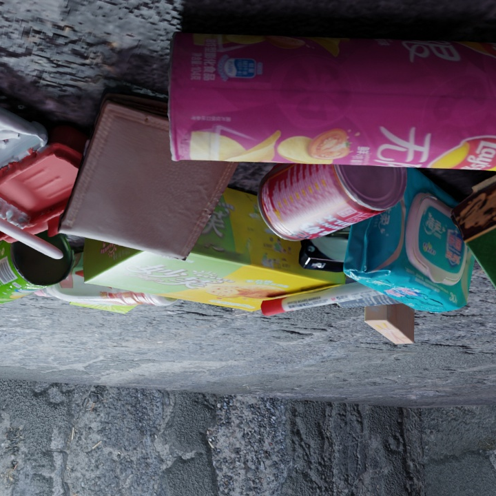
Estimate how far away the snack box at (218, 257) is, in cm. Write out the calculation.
Edge pixels: (88, 239), (343, 282)
Actual size ≈ 25.1 cm
Apparent size = sqrt((343 - 88)^2 + (282 - 239)^2) = 259 px
Focal length ≈ 630 px
Depth = focal length * actual size / apparent size = 630 * 25.1 / 259 = 61.1 cm
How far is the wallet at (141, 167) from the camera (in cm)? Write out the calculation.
Edge pixels: (165, 102), (116, 244)
Actual size ≈ 10.5 cm
Apparent size = sqrt((165 - 116)^2 + (244 - 102)^2) = 150 px
Depth = focal length * actual size / apparent size = 630 * 10.5 / 150 = 44.1 cm
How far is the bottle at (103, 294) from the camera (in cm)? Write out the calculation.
Edge pixels: (40, 295), (175, 301)
Actual size ≈ 15.8 cm
Apparent size = sqrt((175 - 40)^2 + (301 - 295)^2) = 135 px
Depth = focal length * actual size / apparent size = 630 * 15.8 / 135 = 73.7 cm
